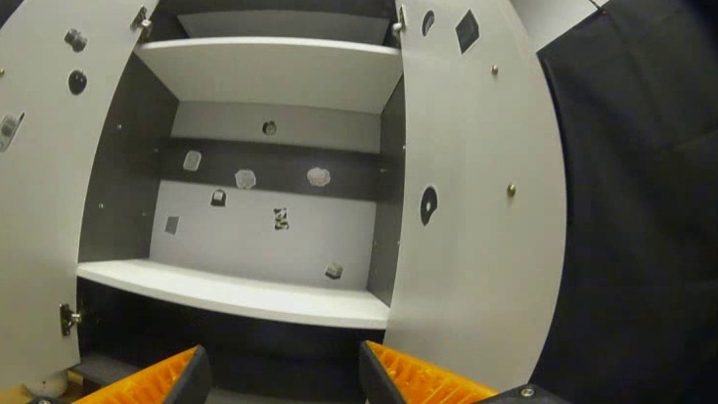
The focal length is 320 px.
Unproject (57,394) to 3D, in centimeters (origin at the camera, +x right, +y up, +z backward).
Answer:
(-46.3, -38.7, -22.6)

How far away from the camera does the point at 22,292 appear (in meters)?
0.19

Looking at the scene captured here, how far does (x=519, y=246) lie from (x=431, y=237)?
0.458 feet

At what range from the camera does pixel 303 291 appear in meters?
0.55

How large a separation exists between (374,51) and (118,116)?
454 mm

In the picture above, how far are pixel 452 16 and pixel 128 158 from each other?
0.58m

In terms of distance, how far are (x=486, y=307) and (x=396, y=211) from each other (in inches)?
13.36

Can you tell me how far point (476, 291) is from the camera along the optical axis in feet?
0.66

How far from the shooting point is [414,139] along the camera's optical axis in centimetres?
38.7

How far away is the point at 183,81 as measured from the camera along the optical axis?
538 millimetres

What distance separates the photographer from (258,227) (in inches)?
25.64

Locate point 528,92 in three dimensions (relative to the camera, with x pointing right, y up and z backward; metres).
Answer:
(0.110, 0.073, -0.161)

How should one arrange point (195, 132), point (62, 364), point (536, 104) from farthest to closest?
point (195, 132) > point (62, 364) > point (536, 104)

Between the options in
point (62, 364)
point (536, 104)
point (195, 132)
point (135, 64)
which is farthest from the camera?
point (195, 132)

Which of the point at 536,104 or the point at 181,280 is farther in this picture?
the point at 181,280

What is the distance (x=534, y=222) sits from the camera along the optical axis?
0.510 feet

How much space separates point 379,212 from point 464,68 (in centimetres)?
44.8

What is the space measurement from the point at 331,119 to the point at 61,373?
824 mm

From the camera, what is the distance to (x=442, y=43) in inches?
11.31

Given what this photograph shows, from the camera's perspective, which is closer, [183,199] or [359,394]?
[359,394]

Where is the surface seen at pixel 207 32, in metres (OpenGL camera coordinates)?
(-0.328, 0.463, -0.571)

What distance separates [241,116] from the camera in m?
0.68

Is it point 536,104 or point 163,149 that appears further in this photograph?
point 163,149
